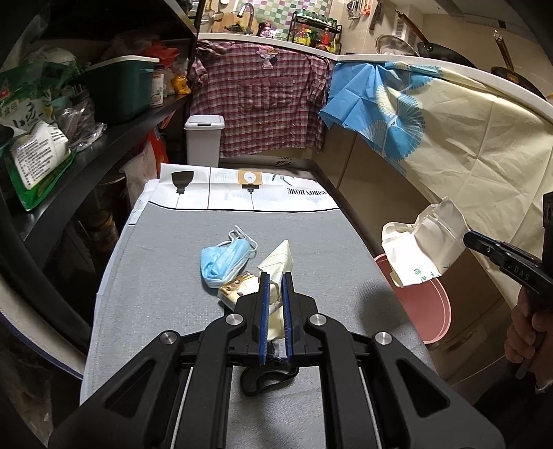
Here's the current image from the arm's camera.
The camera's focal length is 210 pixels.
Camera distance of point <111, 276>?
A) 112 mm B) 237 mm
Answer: B)
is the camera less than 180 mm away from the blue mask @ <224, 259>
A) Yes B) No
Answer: B)
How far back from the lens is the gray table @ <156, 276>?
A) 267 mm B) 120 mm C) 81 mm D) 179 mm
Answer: A)
